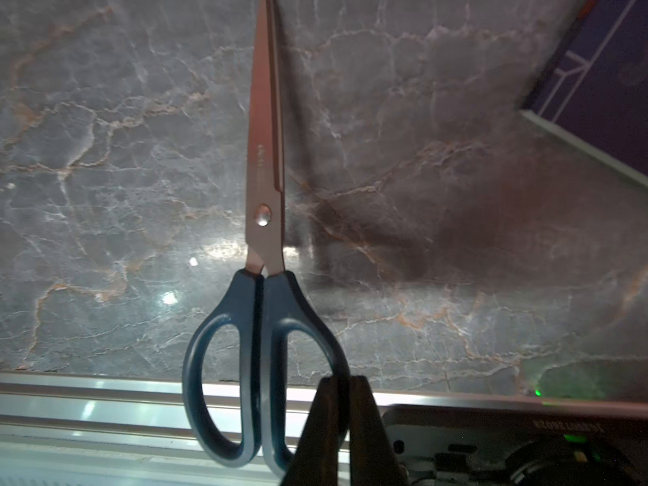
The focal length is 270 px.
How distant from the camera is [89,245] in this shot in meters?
0.159

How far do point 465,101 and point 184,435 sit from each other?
0.252 meters

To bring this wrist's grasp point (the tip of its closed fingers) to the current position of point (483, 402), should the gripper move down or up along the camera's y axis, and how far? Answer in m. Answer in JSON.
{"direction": "down", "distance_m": 0.037}

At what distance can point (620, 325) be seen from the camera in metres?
0.125

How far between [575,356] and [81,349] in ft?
0.955

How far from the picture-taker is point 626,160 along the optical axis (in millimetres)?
94

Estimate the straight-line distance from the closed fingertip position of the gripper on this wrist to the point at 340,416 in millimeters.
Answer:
12

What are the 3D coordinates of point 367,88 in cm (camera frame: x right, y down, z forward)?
(1.8, -6.0, 11.1)

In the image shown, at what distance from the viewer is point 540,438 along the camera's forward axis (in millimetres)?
134

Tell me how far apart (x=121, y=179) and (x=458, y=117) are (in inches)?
6.34

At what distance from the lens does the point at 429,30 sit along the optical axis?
0.101 metres

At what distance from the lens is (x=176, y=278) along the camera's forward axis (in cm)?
15.7

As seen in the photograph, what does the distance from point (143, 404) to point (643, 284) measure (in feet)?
0.959

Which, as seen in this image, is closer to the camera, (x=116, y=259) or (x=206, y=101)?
(x=206, y=101)

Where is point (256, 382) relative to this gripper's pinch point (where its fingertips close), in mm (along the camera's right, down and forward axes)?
(-30, -5, 0)

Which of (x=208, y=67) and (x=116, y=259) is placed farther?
(x=116, y=259)

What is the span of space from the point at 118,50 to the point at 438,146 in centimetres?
14.3

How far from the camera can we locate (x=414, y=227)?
0.126m

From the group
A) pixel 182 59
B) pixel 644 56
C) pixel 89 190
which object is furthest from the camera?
pixel 89 190

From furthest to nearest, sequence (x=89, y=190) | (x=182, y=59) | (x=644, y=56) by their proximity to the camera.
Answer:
(x=89, y=190)
(x=182, y=59)
(x=644, y=56)

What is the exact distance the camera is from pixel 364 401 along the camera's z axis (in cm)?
8.0

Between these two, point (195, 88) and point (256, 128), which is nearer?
point (256, 128)

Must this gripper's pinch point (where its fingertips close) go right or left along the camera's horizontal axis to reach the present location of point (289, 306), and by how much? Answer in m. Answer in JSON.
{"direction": "left", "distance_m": 0.018}

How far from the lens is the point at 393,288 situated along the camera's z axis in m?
0.137

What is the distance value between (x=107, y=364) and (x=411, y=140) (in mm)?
224

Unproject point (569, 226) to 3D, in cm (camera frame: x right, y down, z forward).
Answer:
(10.9, -0.7, 11.4)

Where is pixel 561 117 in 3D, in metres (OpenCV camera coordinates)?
(0.088, -0.043, 0.094)
